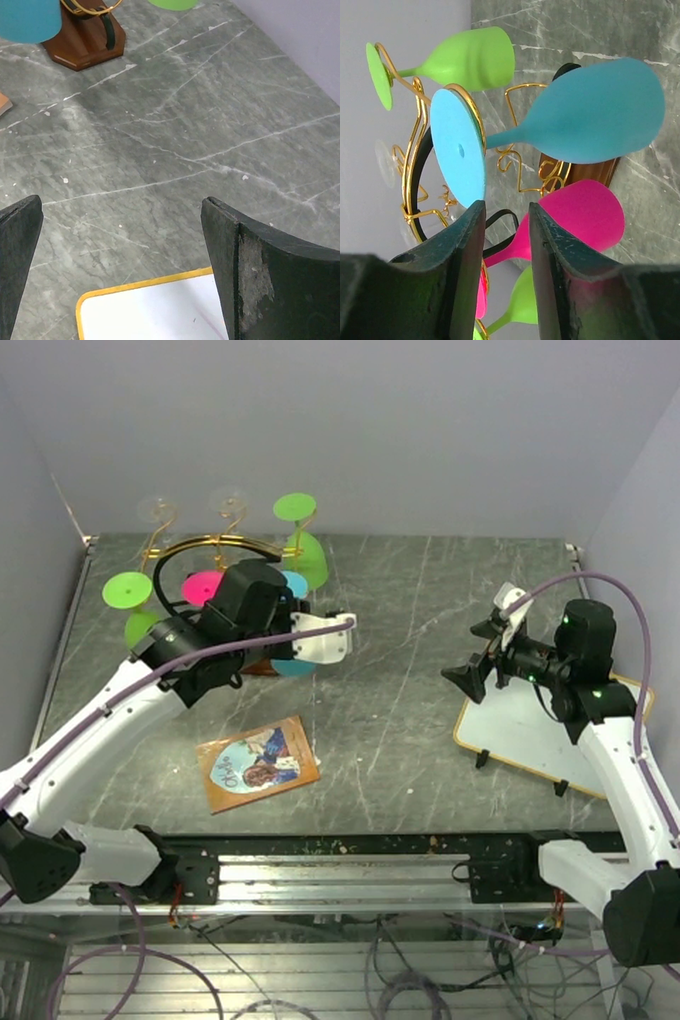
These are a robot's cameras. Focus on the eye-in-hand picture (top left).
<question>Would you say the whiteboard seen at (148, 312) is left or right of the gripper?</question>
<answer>right</answer>
